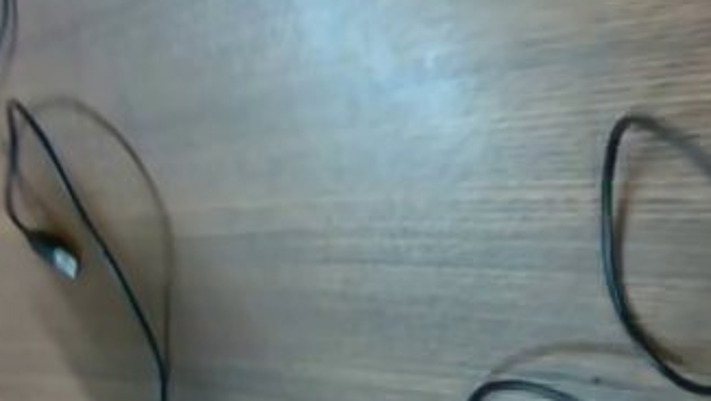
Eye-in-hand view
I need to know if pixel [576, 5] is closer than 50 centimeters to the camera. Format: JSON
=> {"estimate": true}
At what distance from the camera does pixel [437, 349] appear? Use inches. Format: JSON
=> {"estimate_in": 10.7}
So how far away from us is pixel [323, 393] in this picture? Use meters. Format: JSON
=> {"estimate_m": 0.312}
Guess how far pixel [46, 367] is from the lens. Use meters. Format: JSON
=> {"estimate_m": 0.452}
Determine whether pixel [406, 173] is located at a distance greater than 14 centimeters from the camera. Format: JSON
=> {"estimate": true}
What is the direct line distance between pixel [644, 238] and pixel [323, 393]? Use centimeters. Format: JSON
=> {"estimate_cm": 16.0}
